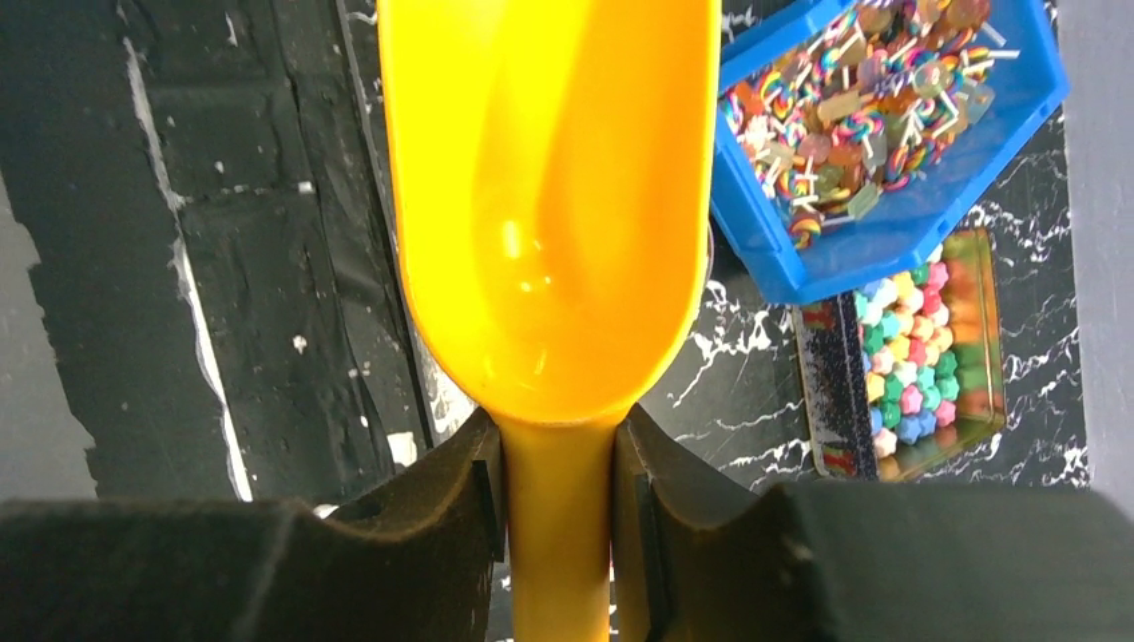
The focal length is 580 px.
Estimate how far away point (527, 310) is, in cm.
12.8
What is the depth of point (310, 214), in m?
0.291
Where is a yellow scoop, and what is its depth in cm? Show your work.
Location: (548, 94)
Endpoints: (416, 321), (690, 321)
Size in pixels = 690 - 416 = 274 px
Actual size ≈ 5.4 cm
Distance from the camera = focal length * actual size / size in pixels = 580 * 5.4 / 274 = 11.4 cm
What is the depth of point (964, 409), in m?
0.500
